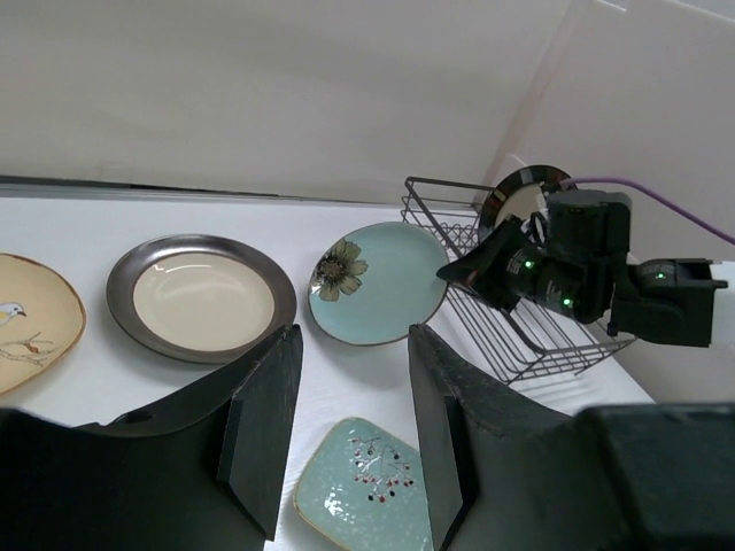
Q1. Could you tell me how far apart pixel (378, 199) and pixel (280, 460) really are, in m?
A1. 0.886 m

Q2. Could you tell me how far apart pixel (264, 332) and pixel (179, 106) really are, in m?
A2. 0.369 m

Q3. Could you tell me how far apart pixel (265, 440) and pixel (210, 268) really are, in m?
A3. 0.554 m

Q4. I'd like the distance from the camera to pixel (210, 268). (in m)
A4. 0.615 m

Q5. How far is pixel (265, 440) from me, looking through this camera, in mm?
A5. 100 mm

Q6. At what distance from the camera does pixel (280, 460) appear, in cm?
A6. 11.6 cm

